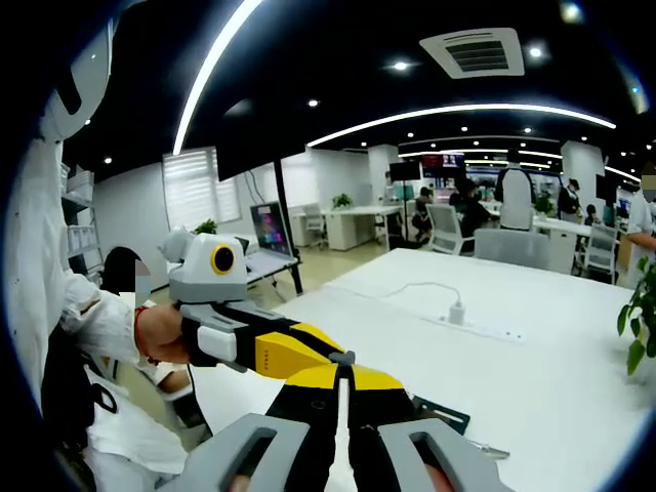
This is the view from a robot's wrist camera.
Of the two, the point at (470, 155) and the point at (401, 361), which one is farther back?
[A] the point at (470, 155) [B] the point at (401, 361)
[A]
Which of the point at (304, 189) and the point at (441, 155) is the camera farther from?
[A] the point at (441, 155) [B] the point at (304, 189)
[B]
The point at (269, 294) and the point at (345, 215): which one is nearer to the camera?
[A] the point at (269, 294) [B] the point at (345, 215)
[A]
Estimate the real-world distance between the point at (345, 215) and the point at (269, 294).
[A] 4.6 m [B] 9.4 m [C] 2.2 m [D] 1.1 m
[C]
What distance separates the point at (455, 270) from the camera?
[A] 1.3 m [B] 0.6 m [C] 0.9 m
[C]
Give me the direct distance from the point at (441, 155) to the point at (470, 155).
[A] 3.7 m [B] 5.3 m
[A]
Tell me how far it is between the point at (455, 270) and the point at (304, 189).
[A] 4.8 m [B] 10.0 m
[A]
